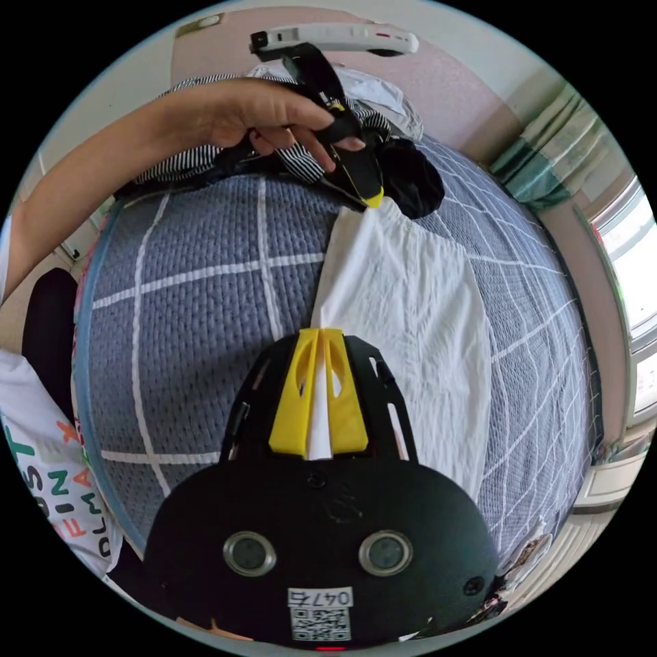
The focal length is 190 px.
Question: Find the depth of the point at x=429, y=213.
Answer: 12.2 inches.

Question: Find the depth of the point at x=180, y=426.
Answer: 5.9 inches.

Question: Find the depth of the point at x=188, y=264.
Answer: 7.7 inches.

